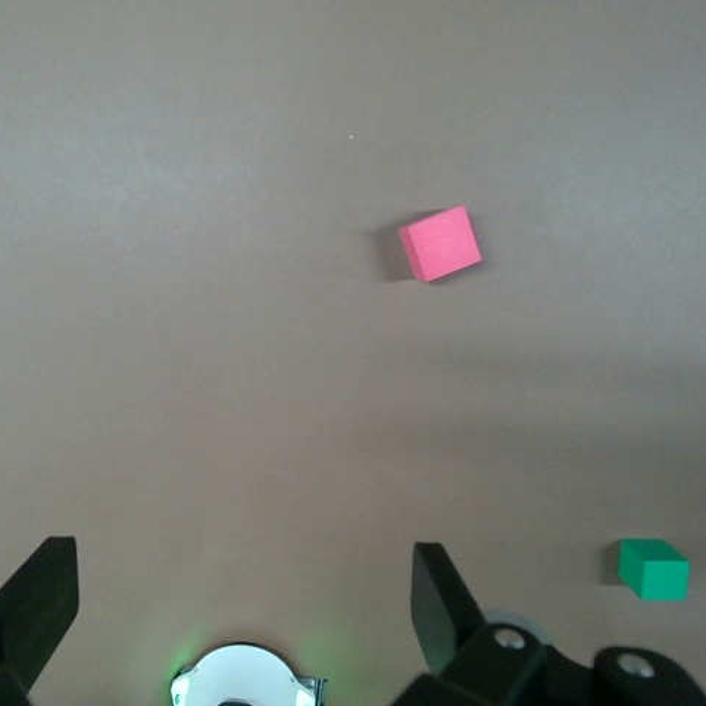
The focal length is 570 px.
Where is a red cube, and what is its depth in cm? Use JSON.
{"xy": [439, 243], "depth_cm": 57.5}
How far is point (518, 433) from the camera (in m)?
0.67
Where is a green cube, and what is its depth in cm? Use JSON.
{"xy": [655, 568], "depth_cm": 64.1}
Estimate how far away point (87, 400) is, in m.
0.69
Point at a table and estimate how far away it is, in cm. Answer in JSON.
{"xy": [244, 556], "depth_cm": 71.6}
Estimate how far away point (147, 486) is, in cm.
70.4
